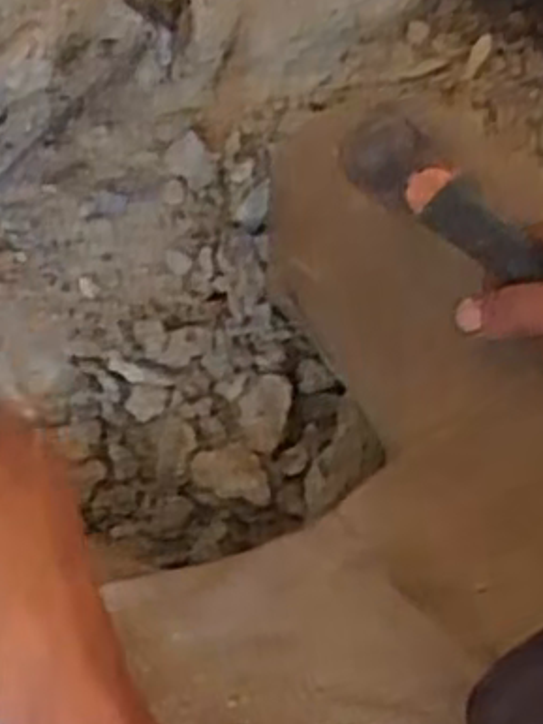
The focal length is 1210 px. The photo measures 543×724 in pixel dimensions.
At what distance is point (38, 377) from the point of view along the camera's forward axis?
76.8 cm

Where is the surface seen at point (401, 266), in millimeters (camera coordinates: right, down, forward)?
(72, -54, 685)

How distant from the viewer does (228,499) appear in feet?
2.594

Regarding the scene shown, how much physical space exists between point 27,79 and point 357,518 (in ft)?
1.181

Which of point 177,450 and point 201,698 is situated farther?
point 177,450

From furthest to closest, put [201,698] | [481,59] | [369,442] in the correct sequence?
[481,59], [369,442], [201,698]

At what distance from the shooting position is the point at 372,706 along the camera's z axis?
0.561 m

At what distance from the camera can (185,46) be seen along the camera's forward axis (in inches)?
31.92

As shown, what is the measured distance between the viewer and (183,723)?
0.566 meters

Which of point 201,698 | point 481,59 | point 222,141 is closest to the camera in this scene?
point 201,698

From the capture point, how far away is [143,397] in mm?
784

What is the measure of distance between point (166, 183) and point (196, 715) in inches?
15.07

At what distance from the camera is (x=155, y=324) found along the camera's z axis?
0.795 m

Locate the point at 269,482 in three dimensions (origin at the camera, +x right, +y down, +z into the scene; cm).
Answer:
(-0.2, 7.9, 79.2)

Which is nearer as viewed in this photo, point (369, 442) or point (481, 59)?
point (369, 442)

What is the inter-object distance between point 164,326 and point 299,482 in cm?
13.6

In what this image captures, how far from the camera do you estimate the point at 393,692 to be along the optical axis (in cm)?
56.3

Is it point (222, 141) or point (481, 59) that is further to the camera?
point (481, 59)

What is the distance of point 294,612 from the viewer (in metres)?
0.593

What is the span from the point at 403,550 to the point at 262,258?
11.48 inches

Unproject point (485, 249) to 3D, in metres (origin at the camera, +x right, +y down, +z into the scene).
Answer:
(0.098, -0.052, 0.565)

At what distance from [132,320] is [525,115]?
1.104 ft

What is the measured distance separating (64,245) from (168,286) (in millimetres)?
74
